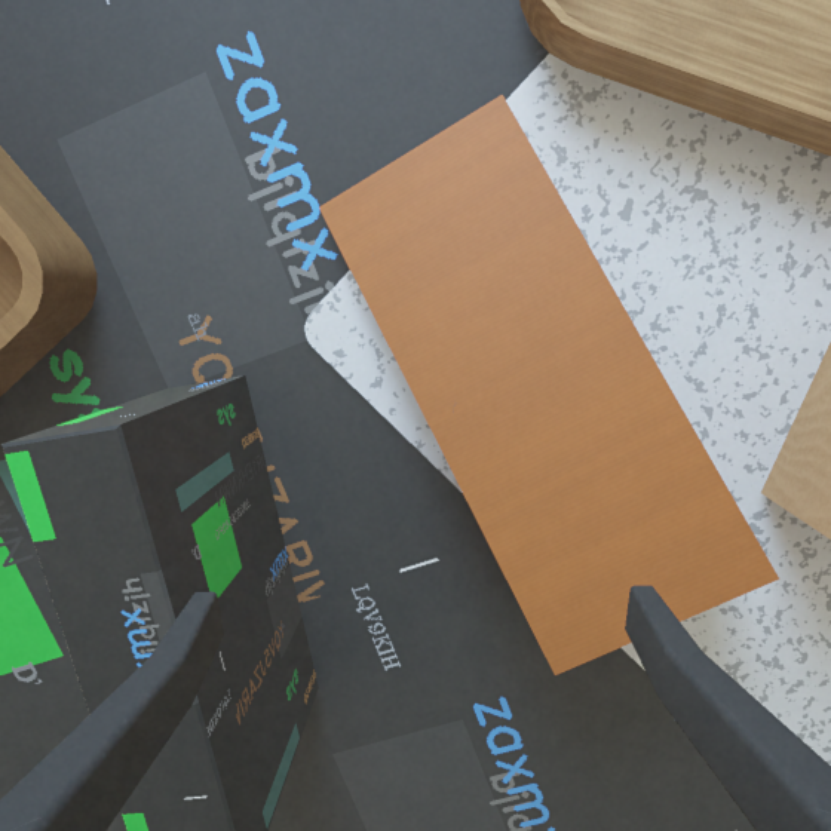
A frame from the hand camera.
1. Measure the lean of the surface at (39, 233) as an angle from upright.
Approximately 0 degrees.
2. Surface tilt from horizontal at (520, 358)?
Approximately 16 degrees.
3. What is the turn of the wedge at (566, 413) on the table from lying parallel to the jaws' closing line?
Approximately 62 degrees.
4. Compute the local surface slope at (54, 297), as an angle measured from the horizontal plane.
Approximately 90 degrees.
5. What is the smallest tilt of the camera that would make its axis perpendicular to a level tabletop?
Approximately 13 degrees.
